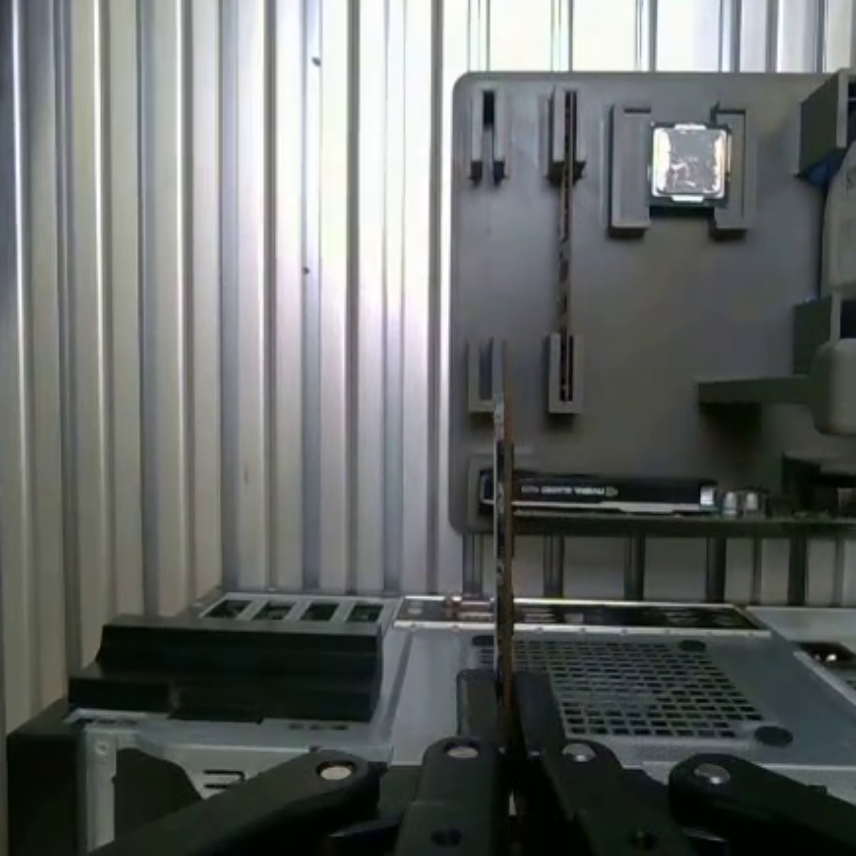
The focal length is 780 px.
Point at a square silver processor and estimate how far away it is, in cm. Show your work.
Location: (689, 170)
Endpoints: (689, 124), (689, 203)
Size in pixels = 203 - 124 = 79 px
Physical size: about 3.5 cm
Depth = focal length * physical size / size in pixels = 780 * 3.5 / 79 = 34.6 cm
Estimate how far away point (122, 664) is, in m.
0.238
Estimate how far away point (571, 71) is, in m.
0.356
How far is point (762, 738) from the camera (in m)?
0.223
